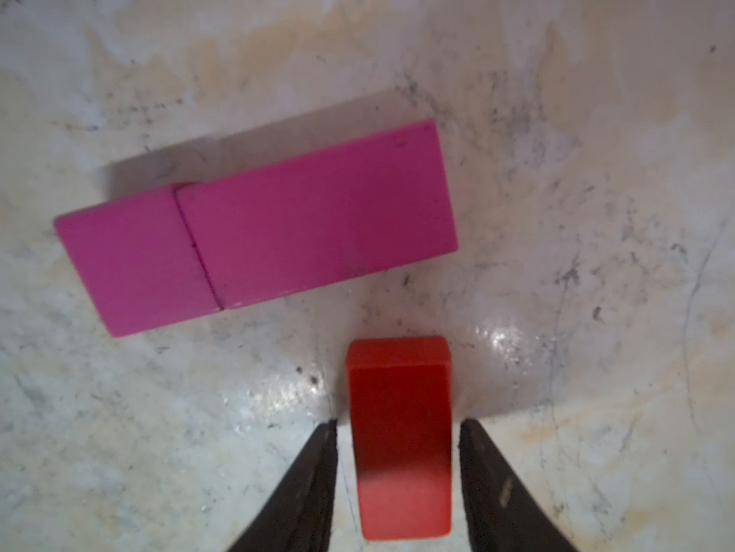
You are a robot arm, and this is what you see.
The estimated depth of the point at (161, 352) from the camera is 10.6 cm.
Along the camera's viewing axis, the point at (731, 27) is 7.0 cm out.
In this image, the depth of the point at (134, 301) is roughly 8.5 cm.
